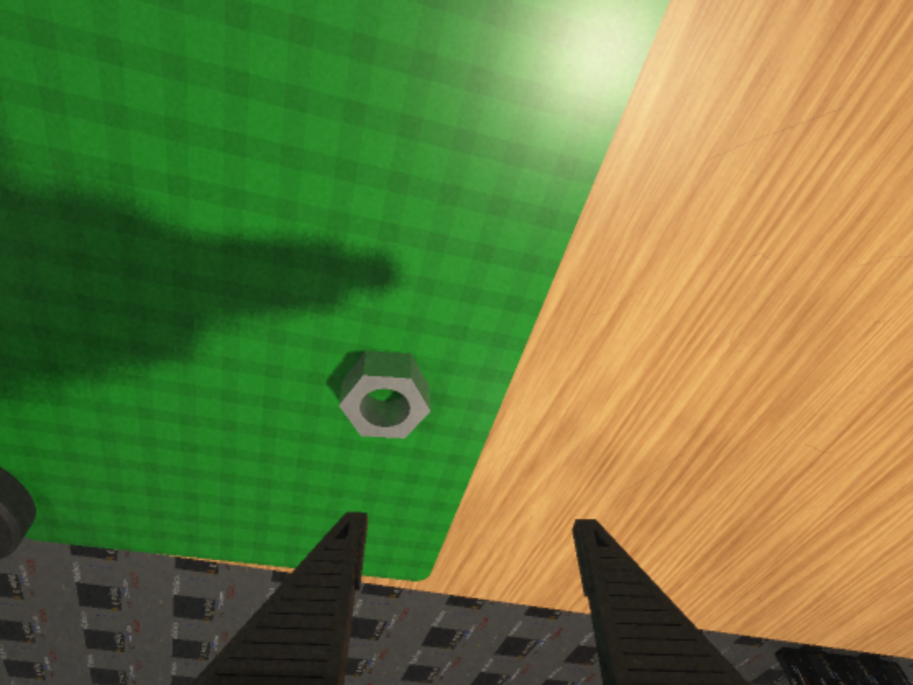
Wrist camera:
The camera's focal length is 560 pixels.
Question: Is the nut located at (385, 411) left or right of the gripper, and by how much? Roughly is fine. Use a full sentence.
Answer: The left/right gap between the gripper fingers and the nut located at (385, 411) measures 4 cm to the left.

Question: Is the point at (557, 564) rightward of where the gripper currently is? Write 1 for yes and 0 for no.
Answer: 1

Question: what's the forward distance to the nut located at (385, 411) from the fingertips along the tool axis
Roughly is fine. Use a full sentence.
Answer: The approach depth from the fingertips to the nut located at (385, 411) is about 12 cm.

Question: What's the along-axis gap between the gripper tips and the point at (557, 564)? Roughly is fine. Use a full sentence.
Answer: The fingertips would draw even with the point at (557, 564) after a forward move of 13 cm.

